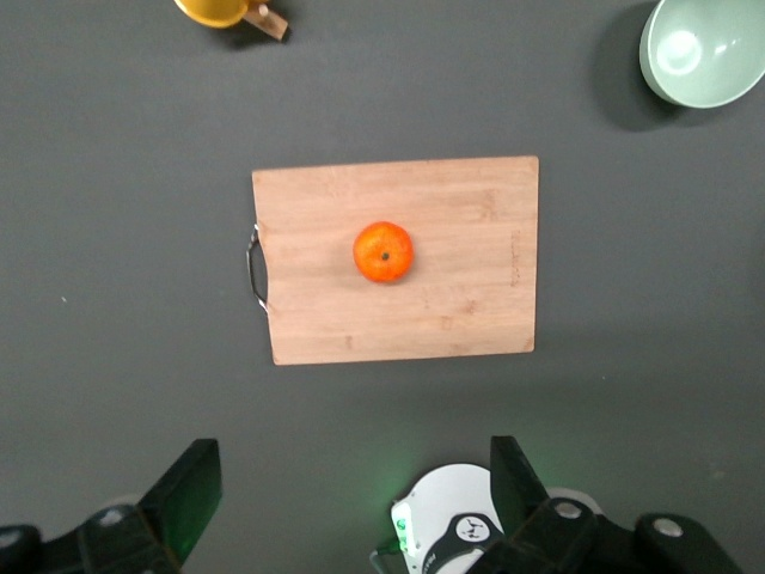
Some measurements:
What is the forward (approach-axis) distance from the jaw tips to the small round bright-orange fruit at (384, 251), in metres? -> I'd say 0.341 metres.
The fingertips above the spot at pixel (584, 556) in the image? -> Yep.
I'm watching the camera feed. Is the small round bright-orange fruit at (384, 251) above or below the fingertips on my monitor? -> In the frame, the small round bright-orange fruit at (384, 251) is above the fingertips.
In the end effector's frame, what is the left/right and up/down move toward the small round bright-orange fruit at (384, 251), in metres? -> The gripper should go 0.008 metres right and 0.076 metres up.
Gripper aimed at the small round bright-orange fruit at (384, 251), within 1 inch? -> Nope.
